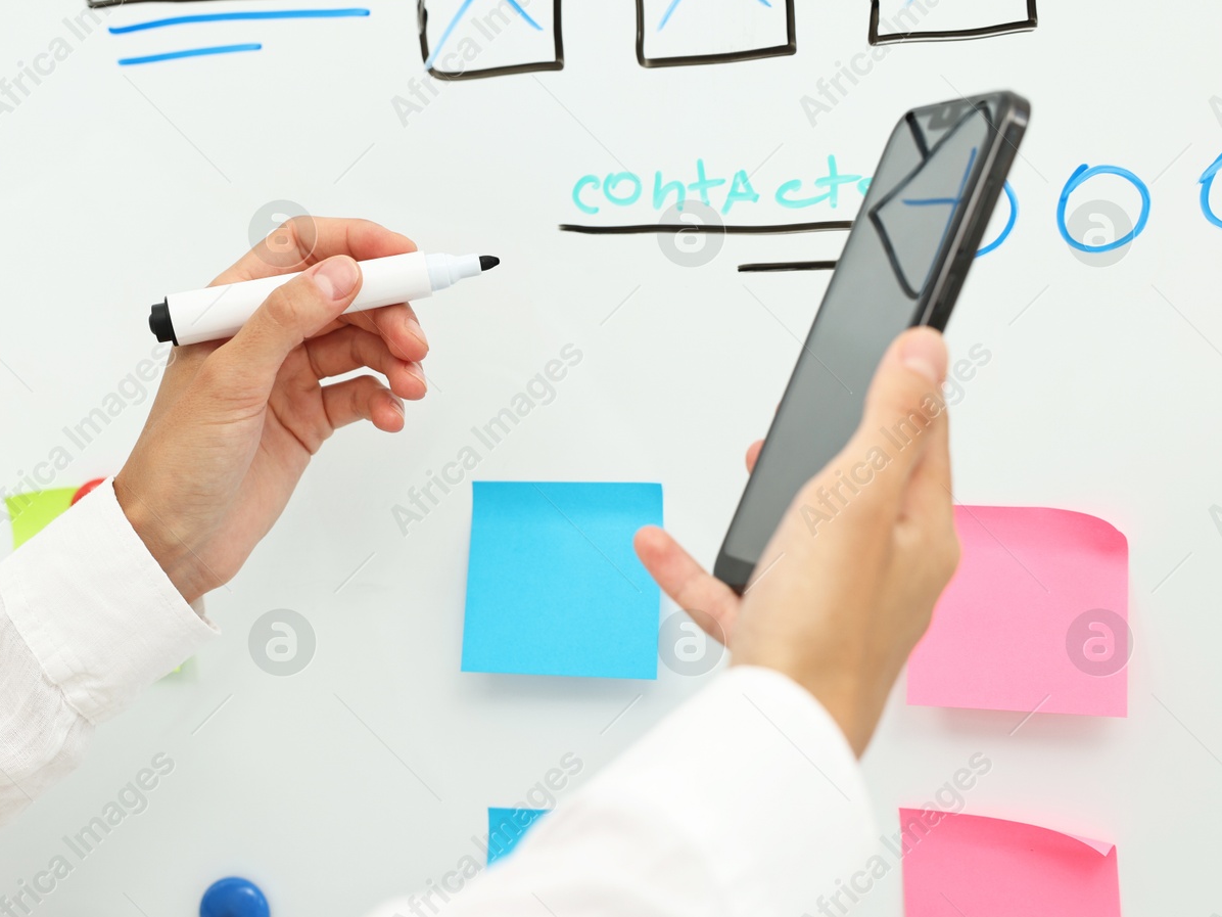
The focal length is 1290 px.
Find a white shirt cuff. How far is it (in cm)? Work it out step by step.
Location: (97, 607)
Edges: (53, 522), (141, 689)
Span in the image = sqrt((141 - 53)**2 + (689 - 522)**2) = 189 px
Real span ~ 6.7 cm
Distance from the camera = focal length * real span / span in the image = 1290 * 6.7 / 189 = 45.7 cm
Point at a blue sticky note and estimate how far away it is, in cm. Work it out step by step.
Location: (561, 580)
Edges: (552, 483), (569, 676)
Span in the image = sqrt((569 - 552)**2 + (676 - 483)**2) = 194 px
Real span ~ 7.3 cm
Distance from the camera = focal length * real span / span in the image = 1290 * 7.3 / 194 = 48.5 cm
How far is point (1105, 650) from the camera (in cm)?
44.3
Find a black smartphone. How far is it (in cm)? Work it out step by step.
Location: (882, 297)
Edges: (724, 578), (999, 92)
Span in the image = sqrt((999 - 724)**2 + (578 - 92)**2) = 558 px
Real span ~ 16.5 cm
Distance from the camera = focal length * real span / span in the image = 1290 * 16.5 / 558 = 38.1 cm
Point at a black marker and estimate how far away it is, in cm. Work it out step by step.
Location: (252, 293)
Edges: (148, 322), (498, 261)
Span in the image = sqrt((498 - 148)**2 + (322 - 261)**2) = 355 px
Real span ~ 12.6 cm
Distance from the camera = focal length * real span / span in the image = 1290 * 12.6 / 355 = 45.8 cm
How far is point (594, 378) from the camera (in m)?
0.486
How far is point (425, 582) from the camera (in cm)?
50.3
